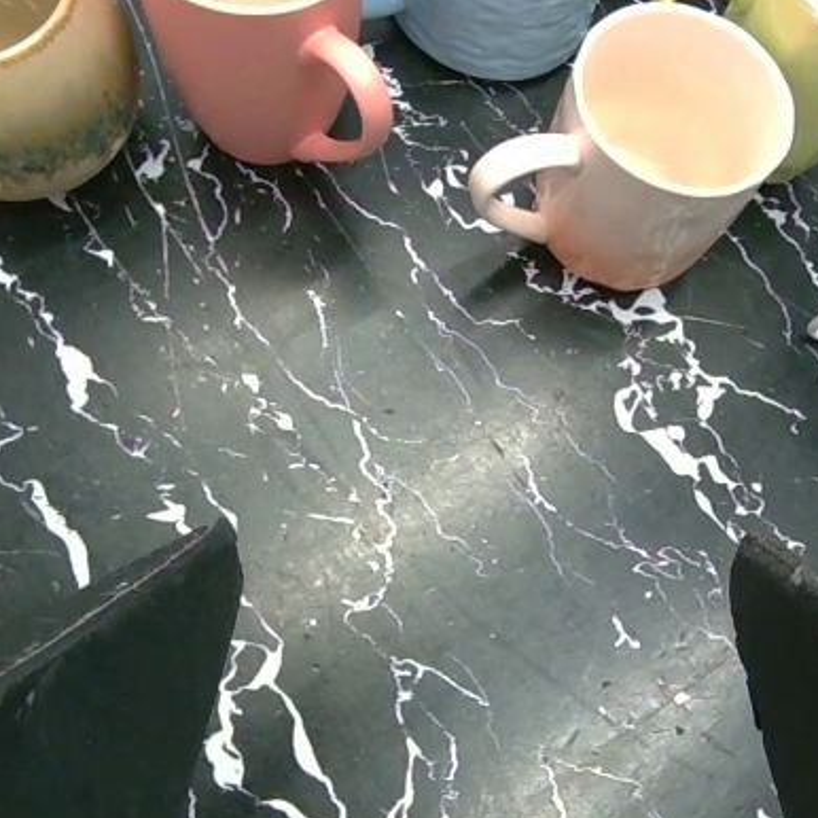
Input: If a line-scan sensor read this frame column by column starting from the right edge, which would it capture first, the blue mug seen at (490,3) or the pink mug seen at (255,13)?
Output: the blue mug
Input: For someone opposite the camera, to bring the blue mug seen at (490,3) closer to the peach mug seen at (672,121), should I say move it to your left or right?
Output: left
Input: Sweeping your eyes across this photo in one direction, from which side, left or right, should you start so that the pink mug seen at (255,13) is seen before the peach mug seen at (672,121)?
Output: left
